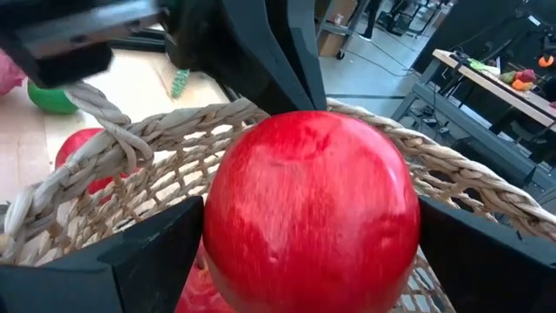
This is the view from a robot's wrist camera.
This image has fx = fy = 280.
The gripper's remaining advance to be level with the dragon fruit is 27 centimetres.
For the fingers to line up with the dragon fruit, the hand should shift 35 centimetres to the left.
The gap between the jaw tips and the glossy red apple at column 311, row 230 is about 3 centimetres.
